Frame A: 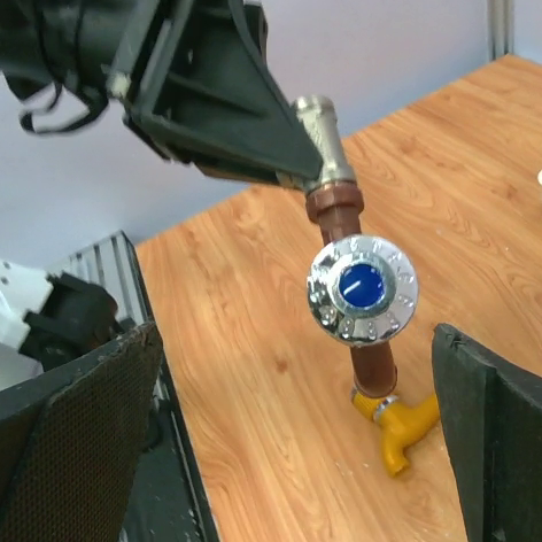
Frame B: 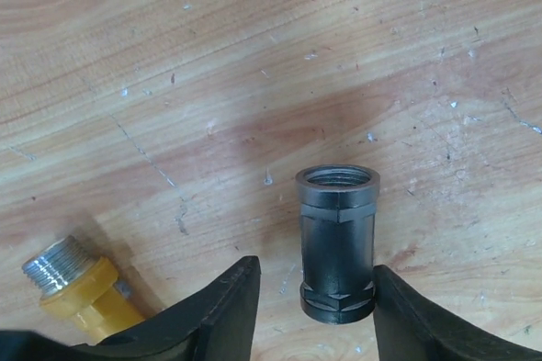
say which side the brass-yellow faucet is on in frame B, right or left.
left
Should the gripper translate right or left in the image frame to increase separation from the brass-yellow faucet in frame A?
left
